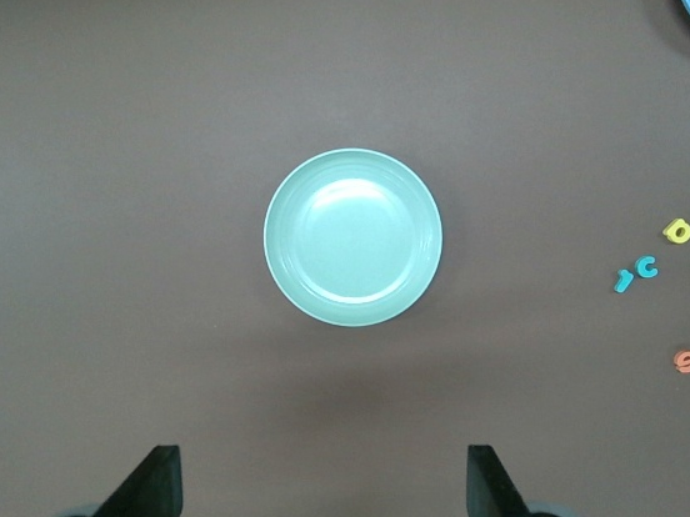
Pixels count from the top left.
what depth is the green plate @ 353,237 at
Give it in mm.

The depth is 558 millimeters.

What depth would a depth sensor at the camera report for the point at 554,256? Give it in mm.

The camera is 556 millimeters from the point at 554,256.

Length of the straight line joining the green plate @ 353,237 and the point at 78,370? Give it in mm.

Estimated: 373 millimeters.

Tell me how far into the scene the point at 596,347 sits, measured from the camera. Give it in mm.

565 millimeters or so.

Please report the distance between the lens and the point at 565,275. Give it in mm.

Close to 558 millimeters.

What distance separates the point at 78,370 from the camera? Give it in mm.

Estimated at 591 millimeters.

